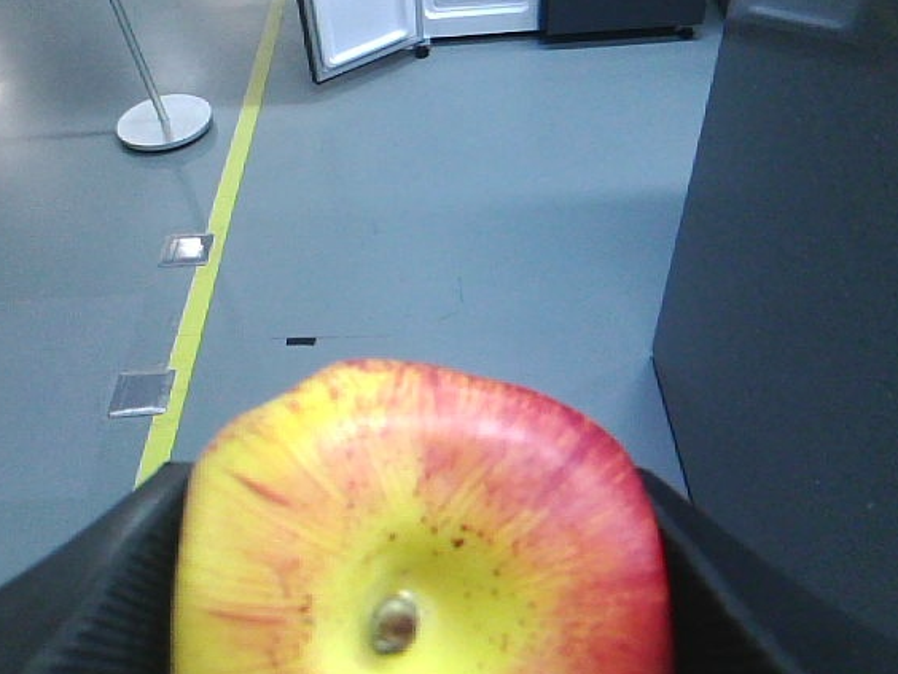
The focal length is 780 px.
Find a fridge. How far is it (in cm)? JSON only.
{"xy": [365, 15], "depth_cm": 226.3}
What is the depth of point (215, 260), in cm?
186.7
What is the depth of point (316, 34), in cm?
220.3
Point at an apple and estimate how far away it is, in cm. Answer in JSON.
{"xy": [421, 548], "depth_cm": 9.3}
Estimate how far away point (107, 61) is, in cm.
262.5
